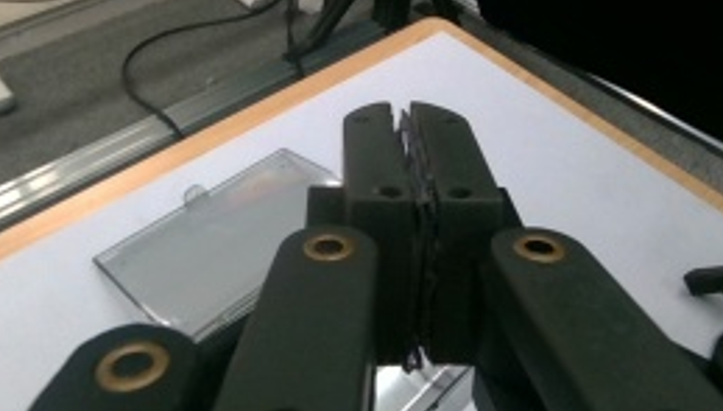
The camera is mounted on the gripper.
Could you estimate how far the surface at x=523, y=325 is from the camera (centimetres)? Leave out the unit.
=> 6.8
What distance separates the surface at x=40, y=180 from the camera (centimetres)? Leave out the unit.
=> 128.5
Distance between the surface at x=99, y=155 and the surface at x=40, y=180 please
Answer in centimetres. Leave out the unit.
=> 13.0
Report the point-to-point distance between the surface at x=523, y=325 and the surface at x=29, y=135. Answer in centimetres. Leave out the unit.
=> 151.9
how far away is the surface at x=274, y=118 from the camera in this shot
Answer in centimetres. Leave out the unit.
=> 56.8
